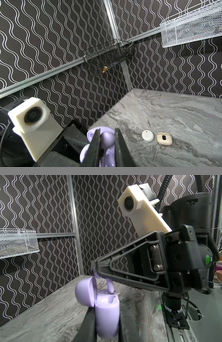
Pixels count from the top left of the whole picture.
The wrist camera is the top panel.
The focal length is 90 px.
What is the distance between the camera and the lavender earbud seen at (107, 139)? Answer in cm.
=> 7.8
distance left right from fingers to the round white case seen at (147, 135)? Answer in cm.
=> right: 18.1
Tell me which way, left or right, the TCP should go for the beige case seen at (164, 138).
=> right
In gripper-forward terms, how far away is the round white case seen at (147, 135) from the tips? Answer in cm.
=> 19.9
